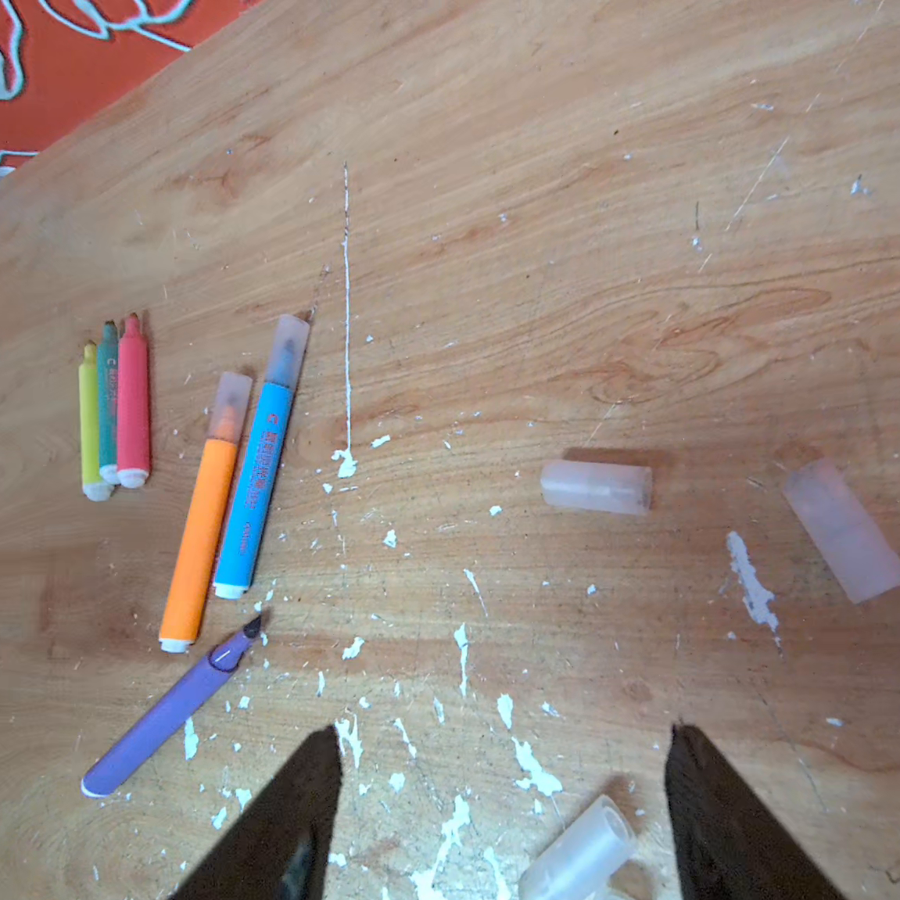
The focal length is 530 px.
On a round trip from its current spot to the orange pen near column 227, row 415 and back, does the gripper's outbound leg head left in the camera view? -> yes
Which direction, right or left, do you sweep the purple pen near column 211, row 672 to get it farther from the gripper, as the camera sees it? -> left
